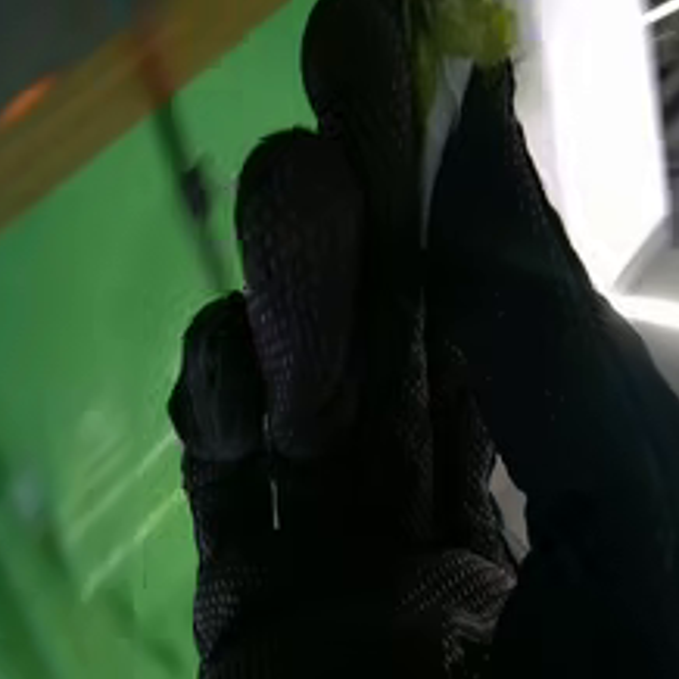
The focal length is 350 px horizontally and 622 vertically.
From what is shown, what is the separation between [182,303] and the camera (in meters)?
1.192

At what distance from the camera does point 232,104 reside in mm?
1126

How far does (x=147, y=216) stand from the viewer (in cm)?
112.9

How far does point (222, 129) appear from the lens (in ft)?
3.674

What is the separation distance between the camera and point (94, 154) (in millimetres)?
340

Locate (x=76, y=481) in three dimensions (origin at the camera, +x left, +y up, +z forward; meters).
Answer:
(0.838, -0.254, 1.128)

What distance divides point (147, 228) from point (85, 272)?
19.2cm

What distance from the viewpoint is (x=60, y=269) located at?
3.492ft

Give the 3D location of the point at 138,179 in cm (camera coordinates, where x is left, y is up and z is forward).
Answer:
(63.1, 28.4, 111.0)

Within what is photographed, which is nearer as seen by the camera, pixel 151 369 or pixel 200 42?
pixel 200 42

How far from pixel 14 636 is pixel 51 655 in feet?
0.342

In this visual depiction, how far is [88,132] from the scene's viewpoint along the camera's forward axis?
0.977 feet

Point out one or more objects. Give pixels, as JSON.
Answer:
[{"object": "yellow-green flower", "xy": [474, 26]}]

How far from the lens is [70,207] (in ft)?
3.474

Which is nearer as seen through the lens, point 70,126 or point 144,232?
point 70,126

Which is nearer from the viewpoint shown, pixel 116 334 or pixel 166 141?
pixel 166 141

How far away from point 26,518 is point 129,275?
513 mm

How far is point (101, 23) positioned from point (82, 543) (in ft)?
4.140
